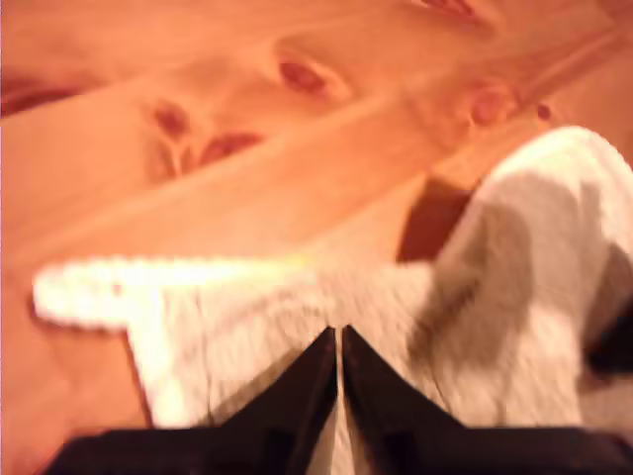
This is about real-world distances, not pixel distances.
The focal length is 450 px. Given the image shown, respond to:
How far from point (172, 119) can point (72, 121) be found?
1.40 inches

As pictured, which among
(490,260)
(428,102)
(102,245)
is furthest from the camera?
(428,102)

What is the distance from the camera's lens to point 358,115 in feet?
0.717

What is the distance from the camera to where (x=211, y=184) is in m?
0.176

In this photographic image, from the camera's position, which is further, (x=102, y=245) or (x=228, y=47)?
(x=228, y=47)

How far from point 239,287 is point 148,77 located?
0.099m

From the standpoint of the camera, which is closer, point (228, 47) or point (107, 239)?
point (107, 239)

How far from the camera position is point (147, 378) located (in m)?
0.139

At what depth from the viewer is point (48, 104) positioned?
0.167 metres

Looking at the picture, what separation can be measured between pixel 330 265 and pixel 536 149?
0.144m

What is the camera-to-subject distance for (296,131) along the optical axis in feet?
0.662

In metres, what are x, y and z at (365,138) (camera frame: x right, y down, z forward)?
(0.018, -0.052, 0.214)

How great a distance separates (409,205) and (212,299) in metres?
0.101

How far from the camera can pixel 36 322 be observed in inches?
5.37

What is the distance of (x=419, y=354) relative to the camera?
16.9cm

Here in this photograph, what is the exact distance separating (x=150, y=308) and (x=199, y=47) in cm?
12.3

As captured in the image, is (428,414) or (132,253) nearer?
(428,414)

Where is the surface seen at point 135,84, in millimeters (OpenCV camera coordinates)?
(-78, -66, 183)

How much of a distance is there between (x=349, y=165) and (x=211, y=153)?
0.061 meters

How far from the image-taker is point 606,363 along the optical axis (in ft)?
0.594

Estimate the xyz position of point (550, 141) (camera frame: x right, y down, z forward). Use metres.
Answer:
(0.126, -0.060, 0.255)

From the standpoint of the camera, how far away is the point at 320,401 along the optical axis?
9.6 cm

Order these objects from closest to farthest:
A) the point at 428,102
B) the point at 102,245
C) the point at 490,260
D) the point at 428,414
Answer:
1. the point at 428,414
2. the point at 102,245
3. the point at 490,260
4. the point at 428,102
